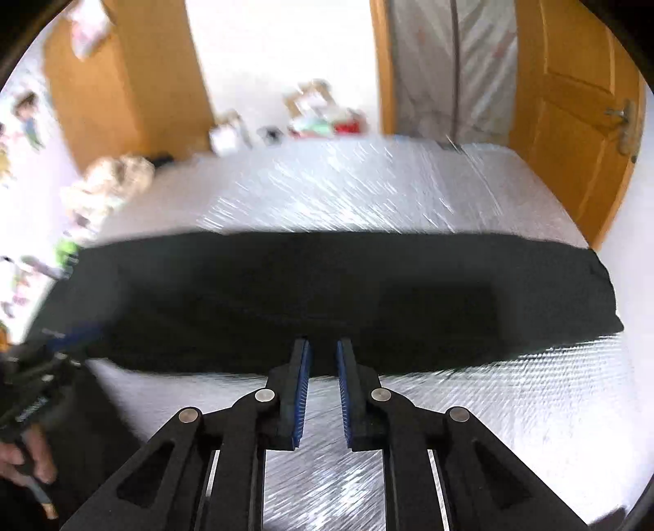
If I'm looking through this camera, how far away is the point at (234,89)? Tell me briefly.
41.0 inches or so.

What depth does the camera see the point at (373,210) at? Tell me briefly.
Estimated at 10.4 inches.

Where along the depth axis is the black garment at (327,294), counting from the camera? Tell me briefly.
Somewhere near 7.7 inches.

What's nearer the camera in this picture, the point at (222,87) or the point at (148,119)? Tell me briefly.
The point at (148,119).

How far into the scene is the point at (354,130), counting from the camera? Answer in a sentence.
It's 39.7 inches away.

